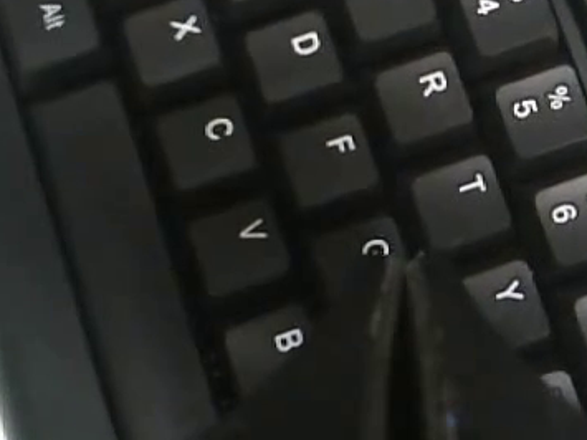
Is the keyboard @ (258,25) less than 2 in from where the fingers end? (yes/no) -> no
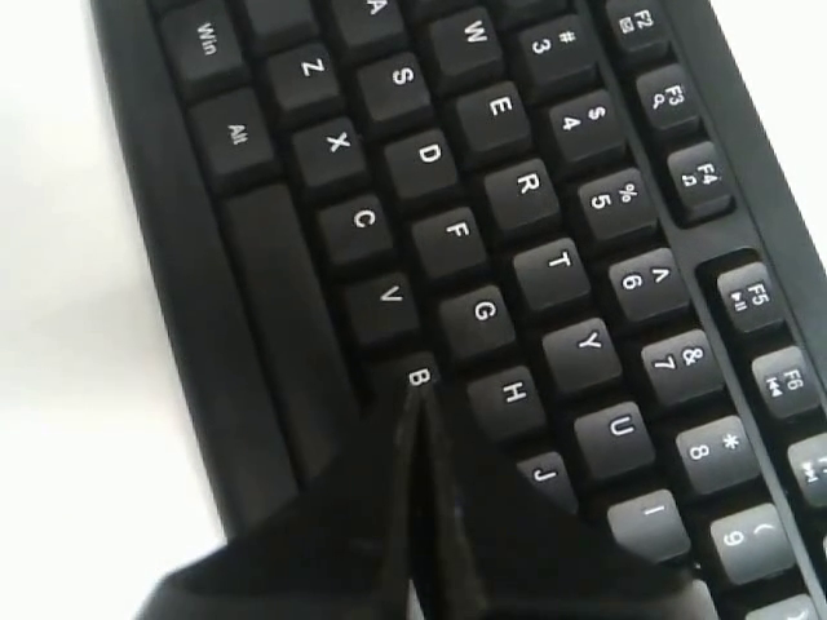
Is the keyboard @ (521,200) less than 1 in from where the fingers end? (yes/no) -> no
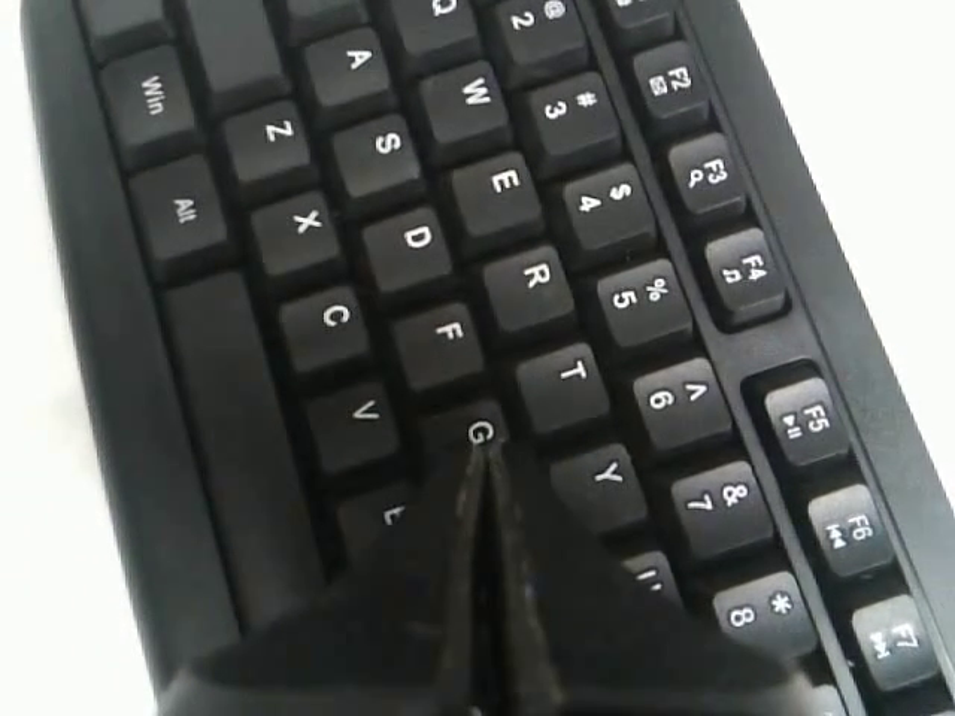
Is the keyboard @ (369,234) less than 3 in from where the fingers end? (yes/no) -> yes
